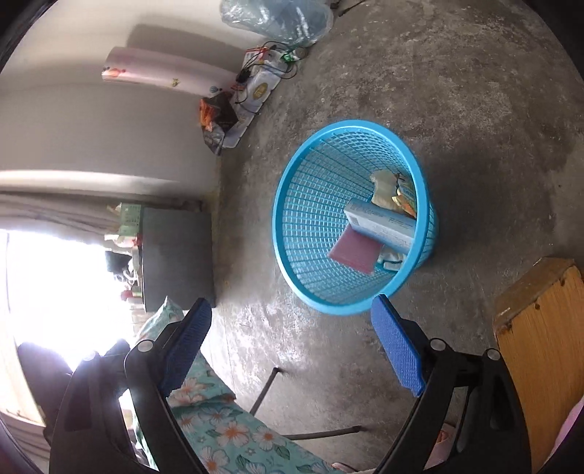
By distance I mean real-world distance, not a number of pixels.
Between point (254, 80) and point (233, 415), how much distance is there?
3.552 ft

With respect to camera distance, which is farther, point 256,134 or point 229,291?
point 229,291

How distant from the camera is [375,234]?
1.132ft

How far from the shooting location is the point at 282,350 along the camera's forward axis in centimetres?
69.1

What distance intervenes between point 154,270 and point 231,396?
879mm

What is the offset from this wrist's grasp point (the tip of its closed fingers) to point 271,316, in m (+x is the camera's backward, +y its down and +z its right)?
(-0.618, 0.224, -0.064)

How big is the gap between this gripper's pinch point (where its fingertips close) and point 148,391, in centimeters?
9.2

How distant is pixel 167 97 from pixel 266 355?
4.913 feet

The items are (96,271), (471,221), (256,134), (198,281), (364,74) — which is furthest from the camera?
(96,271)

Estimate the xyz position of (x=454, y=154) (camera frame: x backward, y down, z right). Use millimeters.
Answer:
(-308, -158, 303)

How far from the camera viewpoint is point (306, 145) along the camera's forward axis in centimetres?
31.1

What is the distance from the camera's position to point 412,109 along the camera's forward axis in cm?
36.9

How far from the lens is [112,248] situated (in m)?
1.094

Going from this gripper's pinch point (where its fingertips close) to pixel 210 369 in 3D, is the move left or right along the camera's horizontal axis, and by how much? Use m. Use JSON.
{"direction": "left", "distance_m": 0.179}

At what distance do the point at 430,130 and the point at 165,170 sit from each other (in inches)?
45.91

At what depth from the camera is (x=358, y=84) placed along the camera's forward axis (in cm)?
47.8

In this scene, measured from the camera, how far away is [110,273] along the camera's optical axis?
4.143 ft

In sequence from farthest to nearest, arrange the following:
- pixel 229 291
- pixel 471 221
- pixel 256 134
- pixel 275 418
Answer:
pixel 229 291 > pixel 256 134 > pixel 275 418 > pixel 471 221

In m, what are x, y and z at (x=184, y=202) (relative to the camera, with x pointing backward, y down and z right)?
(-1.234, -0.231, -0.623)

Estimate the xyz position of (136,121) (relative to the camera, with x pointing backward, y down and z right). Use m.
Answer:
(-0.912, -0.672, -0.856)

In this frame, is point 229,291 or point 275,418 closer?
point 275,418

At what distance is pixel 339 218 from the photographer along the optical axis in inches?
16.69

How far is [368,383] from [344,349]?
108 mm

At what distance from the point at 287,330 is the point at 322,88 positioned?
30.54 inches

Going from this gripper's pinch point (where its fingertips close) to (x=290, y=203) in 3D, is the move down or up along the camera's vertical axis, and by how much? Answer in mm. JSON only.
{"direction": "up", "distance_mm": 98}

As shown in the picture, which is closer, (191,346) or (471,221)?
(191,346)

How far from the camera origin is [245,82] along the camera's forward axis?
80.7 centimetres
